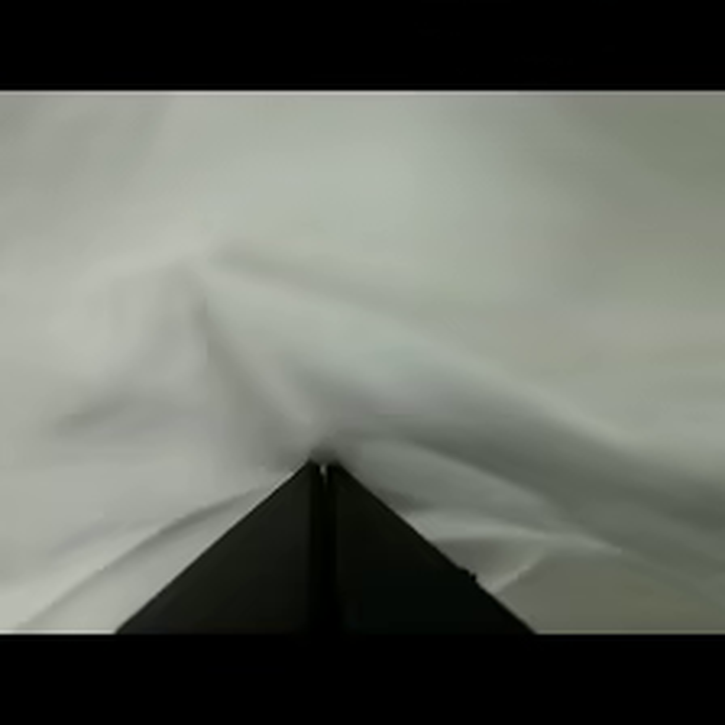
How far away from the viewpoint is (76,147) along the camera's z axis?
151mm

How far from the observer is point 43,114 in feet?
0.479

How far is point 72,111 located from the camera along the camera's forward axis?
5.81 inches
